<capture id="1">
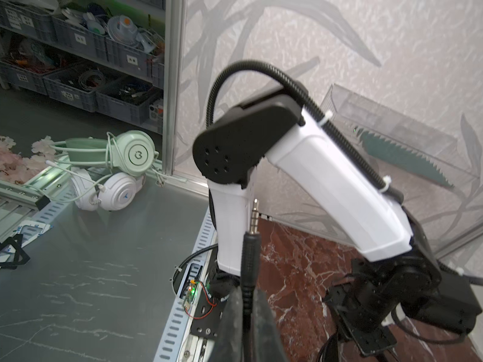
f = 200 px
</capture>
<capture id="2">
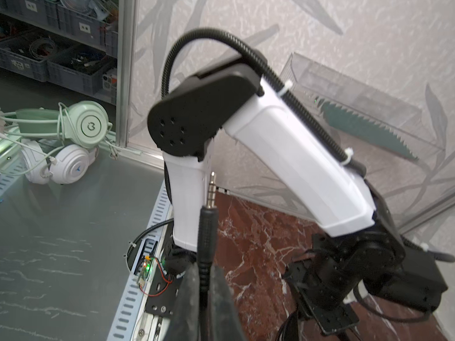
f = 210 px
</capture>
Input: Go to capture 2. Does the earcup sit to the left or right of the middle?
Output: left
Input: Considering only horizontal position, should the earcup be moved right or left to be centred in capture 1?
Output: right
